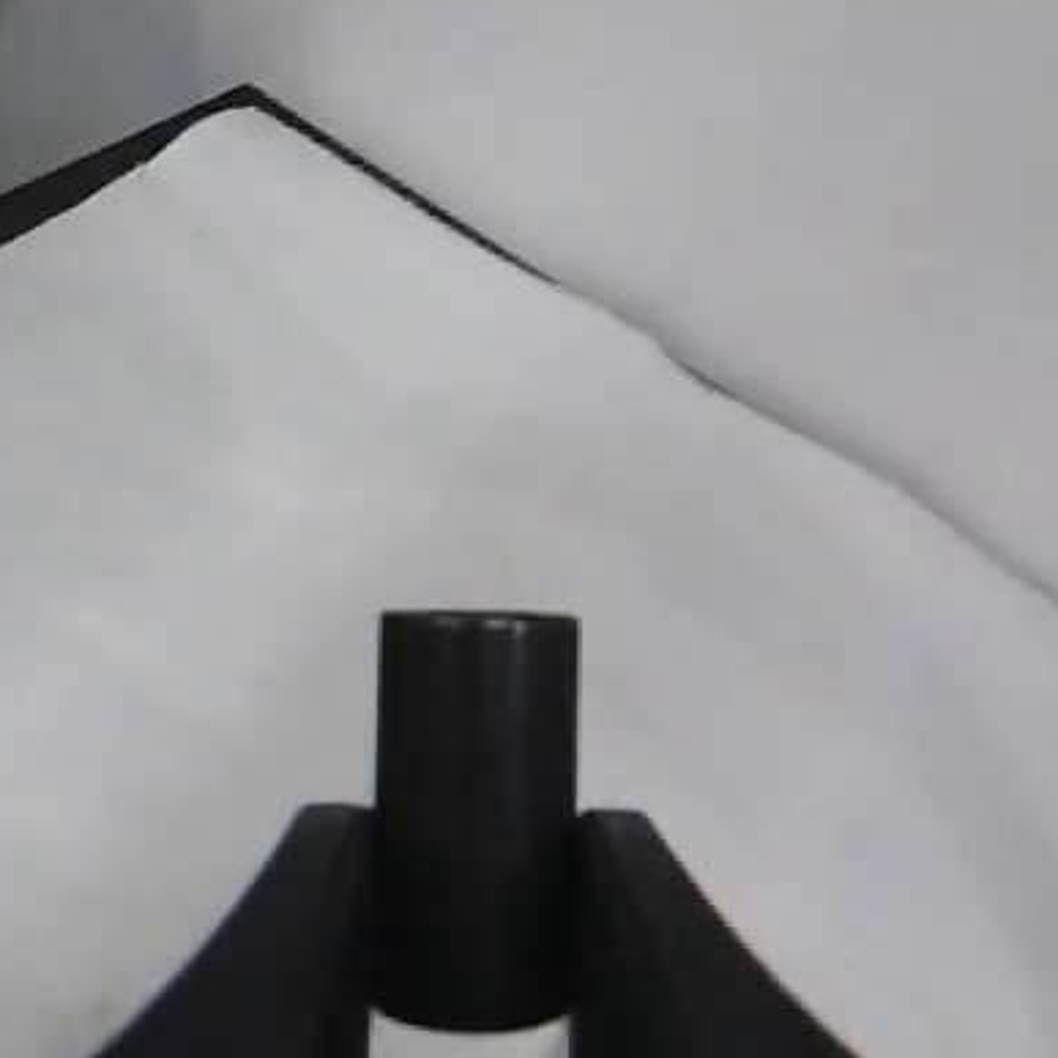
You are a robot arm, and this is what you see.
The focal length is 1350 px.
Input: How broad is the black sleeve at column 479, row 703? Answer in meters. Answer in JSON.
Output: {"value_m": 0.017}
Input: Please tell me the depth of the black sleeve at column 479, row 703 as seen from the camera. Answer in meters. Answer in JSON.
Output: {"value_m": 0.109}
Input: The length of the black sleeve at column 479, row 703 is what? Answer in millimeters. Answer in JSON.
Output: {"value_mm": 33}
